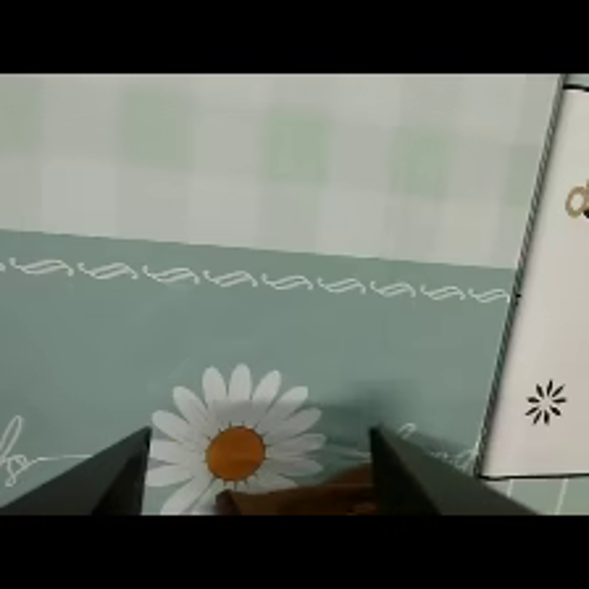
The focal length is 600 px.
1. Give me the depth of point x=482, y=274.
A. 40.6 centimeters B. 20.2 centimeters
A.
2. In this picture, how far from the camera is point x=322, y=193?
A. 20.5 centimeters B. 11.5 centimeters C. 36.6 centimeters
C.
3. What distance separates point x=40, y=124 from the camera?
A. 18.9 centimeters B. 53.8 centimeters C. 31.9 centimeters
C.
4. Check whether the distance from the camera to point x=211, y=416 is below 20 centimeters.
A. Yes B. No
B.
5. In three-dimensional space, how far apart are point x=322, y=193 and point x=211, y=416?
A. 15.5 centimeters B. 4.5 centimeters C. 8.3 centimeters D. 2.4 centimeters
A.
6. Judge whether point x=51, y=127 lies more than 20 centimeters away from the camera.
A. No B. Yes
B.
